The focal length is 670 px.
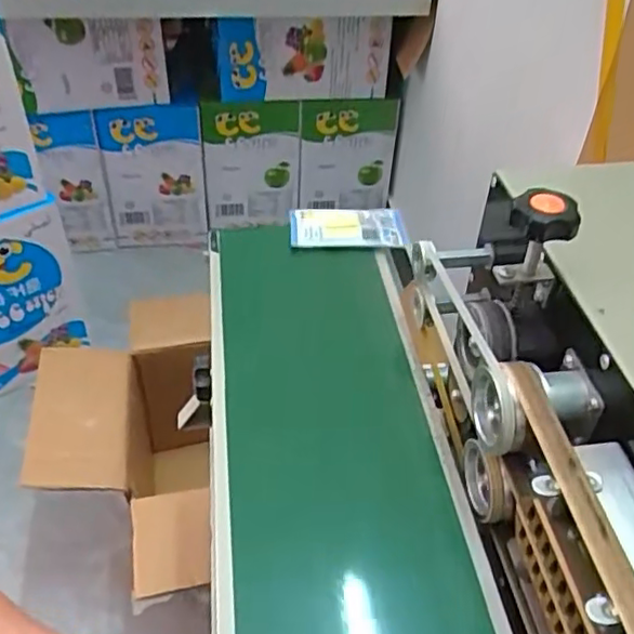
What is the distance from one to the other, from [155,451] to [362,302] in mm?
773

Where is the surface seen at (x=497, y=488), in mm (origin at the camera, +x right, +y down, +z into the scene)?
(106, 100, 394)

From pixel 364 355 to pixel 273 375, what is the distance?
0.281 feet

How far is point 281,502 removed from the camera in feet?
2.223

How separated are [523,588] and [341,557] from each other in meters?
0.334

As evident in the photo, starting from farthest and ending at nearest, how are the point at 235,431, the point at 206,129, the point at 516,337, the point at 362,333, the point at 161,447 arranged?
the point at 206,129
the point at 161,447
the point at 235,431
the point at 362,333
the point at 516,337

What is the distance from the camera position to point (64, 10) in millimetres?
1268

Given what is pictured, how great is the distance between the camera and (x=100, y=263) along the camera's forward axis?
1634mm

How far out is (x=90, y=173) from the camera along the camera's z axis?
155.8cm

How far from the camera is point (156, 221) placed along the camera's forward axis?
1683mm

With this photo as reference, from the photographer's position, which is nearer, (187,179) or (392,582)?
(392,582)

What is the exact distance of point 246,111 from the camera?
153.5cm

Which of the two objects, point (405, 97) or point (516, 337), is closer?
point (516, 337)

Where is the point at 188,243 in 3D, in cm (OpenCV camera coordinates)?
(-32.6, -18.6, 170.8)

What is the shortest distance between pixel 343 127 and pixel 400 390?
112.5 cm

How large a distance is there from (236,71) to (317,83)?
7.79 inches

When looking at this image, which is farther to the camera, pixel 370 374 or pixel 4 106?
pixel 4 106

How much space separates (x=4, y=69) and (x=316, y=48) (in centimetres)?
69.4

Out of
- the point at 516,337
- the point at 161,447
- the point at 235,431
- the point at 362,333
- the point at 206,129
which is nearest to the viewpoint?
the point at 516,337

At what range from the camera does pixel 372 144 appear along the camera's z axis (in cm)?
165.7

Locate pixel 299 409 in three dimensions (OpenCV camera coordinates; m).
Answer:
(-0.017, 0.086, 0.626)

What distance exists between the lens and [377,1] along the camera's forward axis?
1.334 meters

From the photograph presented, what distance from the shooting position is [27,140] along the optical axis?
1.126 m
